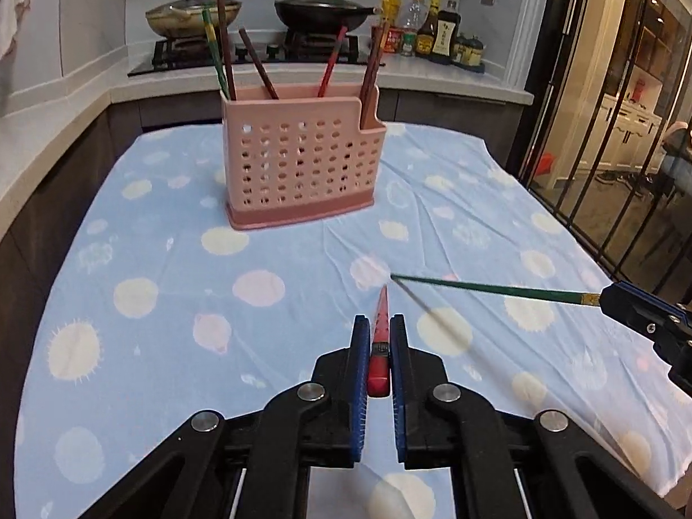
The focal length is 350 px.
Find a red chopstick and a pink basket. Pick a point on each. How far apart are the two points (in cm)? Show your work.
Red chopstick: pixel (332, 61), depth ≈ 36.2 cm
Pink basket: pixel (301, 159), depth ≈ 35.0 cm
Offset in the image plane ≈ 12.5 cm
Depth offset = 36.2 - 35.0 = 1.2 cm
Distance = √(offset in the image plane² + depth offset²) = √(12.5² + 1.2²) = 12.6 cm
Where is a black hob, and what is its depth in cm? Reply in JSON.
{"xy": [298, 48], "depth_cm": 98.1}
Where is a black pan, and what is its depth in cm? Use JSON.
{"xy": [317, 15], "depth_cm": 88.8}
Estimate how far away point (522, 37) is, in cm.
104.6
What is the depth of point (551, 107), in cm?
107.0
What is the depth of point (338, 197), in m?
0.411
